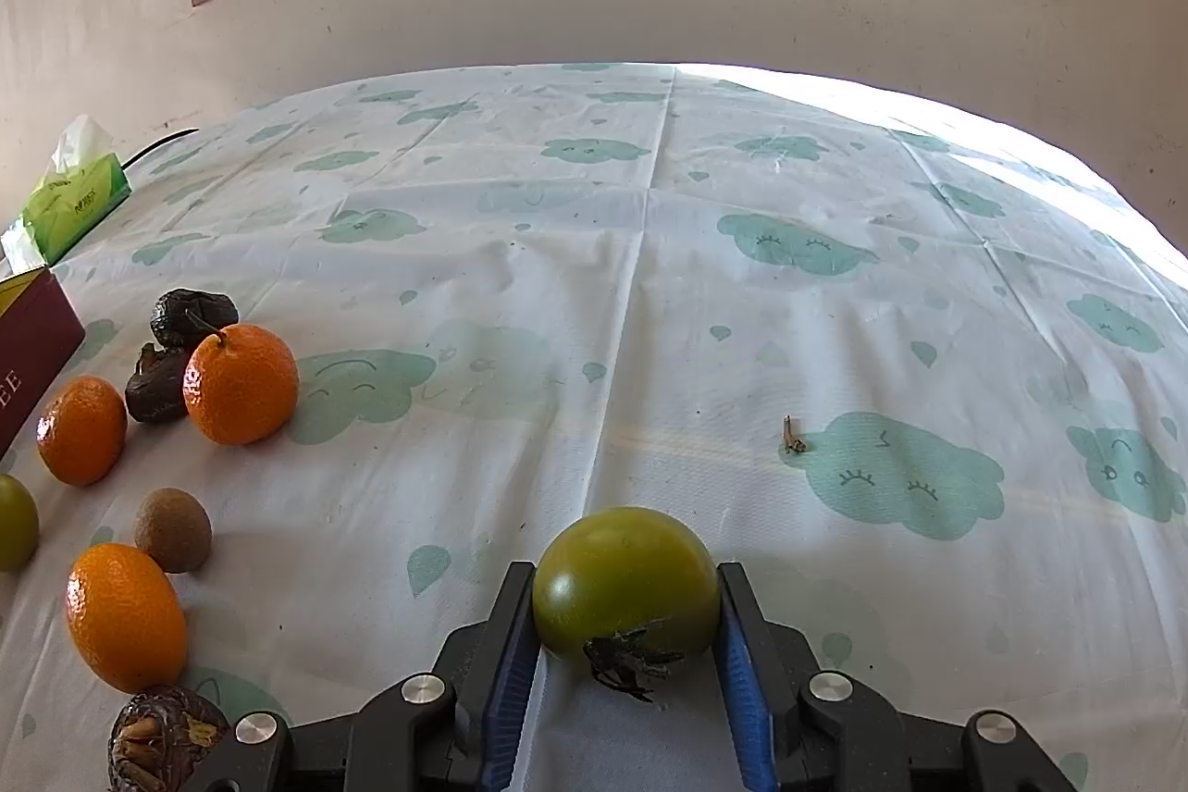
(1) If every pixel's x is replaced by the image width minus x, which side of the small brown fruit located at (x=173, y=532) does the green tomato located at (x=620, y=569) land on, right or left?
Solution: Left.
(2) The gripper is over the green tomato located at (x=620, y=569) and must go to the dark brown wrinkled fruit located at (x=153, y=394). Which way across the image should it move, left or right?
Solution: Left.
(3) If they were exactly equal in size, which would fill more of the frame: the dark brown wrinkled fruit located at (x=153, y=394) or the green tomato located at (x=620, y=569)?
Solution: The green tomato.
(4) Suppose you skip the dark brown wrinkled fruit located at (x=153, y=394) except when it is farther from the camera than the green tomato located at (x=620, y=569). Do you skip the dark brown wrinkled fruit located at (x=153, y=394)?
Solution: No.
